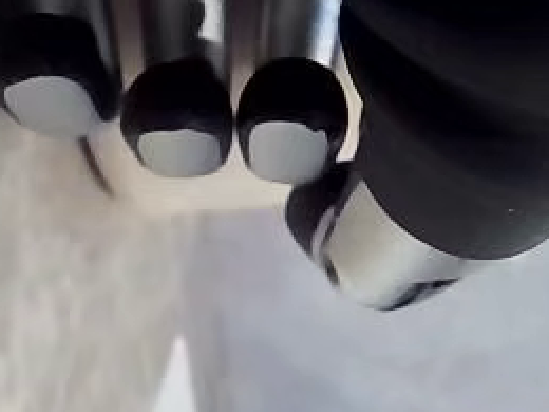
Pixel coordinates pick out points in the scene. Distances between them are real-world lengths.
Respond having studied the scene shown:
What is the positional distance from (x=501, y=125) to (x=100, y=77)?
0.058m

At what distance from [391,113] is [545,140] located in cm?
1.7

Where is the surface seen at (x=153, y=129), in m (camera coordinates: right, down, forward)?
(-0.019, -0.012, 0.100)

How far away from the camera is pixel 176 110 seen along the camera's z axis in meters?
0.101

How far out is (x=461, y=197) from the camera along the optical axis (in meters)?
0.083

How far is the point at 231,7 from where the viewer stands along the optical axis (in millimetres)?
107

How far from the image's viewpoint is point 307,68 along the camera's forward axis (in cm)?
10.5

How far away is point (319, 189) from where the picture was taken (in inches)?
4.54

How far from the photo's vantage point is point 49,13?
9.3 cm

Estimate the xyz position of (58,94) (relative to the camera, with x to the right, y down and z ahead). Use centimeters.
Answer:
(-3.2, -1.7, 9.4)

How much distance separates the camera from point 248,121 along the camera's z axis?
104mm

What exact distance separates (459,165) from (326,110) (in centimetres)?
3.0

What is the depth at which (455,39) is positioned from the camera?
6.6cm

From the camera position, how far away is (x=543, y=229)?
8.8cm

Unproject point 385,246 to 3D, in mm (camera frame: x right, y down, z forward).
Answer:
(18, 7, 104)

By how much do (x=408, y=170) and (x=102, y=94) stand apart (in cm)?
4.8
